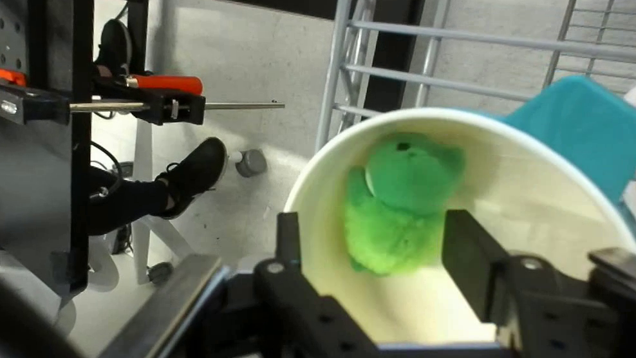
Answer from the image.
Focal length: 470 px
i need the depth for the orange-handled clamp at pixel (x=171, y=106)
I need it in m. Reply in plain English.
The orange-handled clamp at pixel (x=171, y=106) appears at a camera distance of 0.351 m.
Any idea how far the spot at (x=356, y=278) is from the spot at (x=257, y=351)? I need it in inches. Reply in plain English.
The 3D distance between the spot at (x=356, y=278) and the spot at (x=257, y=351) comes to 4.2 in.
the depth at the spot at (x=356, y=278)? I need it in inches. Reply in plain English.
The camera sees the spot at (x=356, y=278) at a depth of 7.6 in.
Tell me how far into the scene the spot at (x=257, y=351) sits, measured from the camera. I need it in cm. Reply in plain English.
Measured from the camera, the spot at (x=257, y=351) is 9.2 cm away.
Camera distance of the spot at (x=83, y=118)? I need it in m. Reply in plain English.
From the lens, the spot at (x=83, y=118) is about 0.321 m away.
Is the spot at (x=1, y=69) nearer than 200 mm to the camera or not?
no
